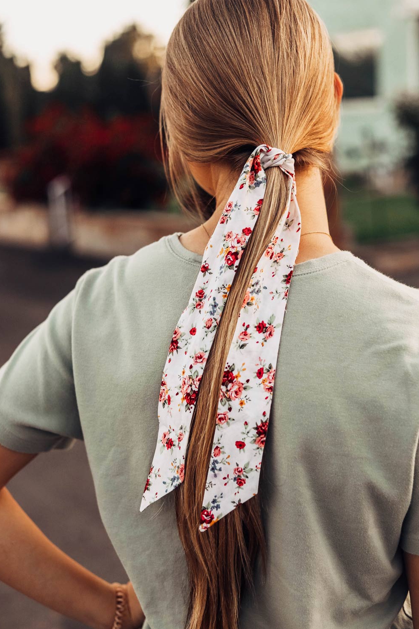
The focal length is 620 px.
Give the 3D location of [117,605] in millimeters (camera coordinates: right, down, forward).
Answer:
(-199, 630, 1349)

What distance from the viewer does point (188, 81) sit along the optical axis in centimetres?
102

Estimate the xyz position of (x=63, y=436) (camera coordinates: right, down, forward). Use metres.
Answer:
(-0.29, 0.24, 1.24)

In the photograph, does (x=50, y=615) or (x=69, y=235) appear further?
(x=69, y=235)

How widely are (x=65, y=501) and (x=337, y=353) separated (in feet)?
9.71

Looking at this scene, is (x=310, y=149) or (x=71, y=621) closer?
(x=310, y=149)

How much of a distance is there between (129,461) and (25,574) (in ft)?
1.27

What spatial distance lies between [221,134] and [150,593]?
0.82m

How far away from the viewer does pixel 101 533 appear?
3211 millimetres

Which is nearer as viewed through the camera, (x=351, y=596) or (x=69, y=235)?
(x=351, y=596)

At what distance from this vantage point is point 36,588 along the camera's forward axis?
1.27m

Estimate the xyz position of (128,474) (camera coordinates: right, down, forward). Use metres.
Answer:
(-0.15, 0.29, 1.11)

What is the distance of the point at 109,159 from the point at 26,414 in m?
9.99

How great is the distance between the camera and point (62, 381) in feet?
3.80

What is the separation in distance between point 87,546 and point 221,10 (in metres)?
2.73

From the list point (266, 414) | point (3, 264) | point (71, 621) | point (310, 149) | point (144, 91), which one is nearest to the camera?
point (266, 414)

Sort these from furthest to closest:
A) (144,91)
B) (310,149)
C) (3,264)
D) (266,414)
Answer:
(144,91) → (3,264) → (310,149) → (266,414)

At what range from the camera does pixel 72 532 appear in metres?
3.21

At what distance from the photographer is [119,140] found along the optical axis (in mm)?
10740

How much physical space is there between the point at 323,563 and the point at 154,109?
598 inches

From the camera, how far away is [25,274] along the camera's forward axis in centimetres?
912

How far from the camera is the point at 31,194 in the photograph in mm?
11566

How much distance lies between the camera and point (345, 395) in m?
0.89
